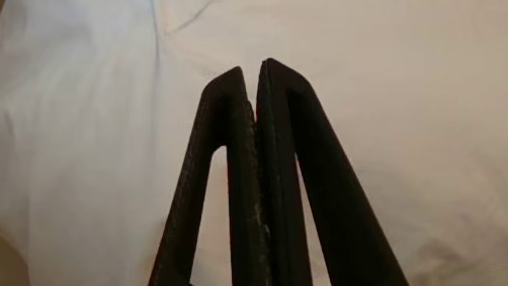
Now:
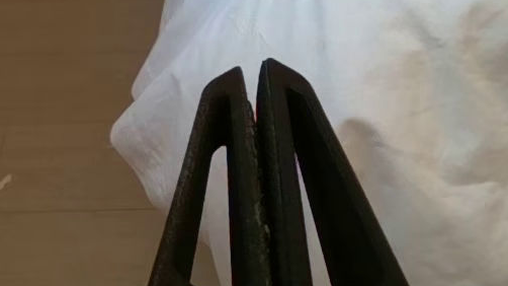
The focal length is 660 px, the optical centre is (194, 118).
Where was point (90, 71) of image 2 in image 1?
out of view
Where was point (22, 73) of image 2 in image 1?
out of view
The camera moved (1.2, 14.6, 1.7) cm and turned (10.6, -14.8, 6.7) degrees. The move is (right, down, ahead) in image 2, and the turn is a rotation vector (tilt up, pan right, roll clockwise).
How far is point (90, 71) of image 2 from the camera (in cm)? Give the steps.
Match in image 1: out of view, so can't triangulate
Depth ≈ 123.5 cm
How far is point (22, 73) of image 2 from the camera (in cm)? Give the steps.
Match in image 1: out of view, so can't triangulate
Depth ≈ 123.7 cm
